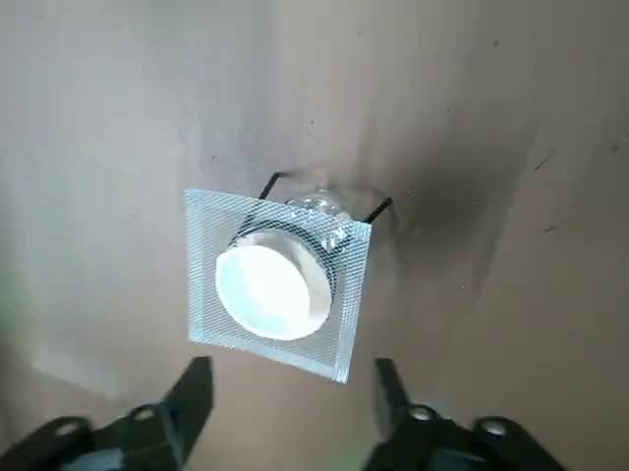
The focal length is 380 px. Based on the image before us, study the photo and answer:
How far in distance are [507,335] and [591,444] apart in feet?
0.499

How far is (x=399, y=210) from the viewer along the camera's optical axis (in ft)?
1.148

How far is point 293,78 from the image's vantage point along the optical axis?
0.331 m

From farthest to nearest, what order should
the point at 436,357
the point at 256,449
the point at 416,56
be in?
1. the point at 256,449
2. the point at 436,357
3. the point at 416,56

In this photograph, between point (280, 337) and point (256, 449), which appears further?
point (256, 449)

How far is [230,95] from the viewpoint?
35.3 cm

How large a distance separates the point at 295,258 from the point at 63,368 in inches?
21.69

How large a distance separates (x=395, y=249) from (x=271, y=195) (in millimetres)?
132

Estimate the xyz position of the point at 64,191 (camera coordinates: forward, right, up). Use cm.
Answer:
(45.4, -30.2, 5.5)

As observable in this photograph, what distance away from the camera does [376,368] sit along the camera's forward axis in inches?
5.25

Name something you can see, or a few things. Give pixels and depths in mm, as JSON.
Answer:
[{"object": "white crucible", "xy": [273, 288], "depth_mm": 244}]

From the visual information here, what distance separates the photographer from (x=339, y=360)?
0.897 ft

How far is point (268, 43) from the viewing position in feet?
1.070

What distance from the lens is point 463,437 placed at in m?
0.100

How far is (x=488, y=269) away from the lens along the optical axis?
0.348m

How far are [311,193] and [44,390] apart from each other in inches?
23.78

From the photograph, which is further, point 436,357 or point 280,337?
point 436,357

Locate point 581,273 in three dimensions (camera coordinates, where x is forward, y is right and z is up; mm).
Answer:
(327, 230, -31)
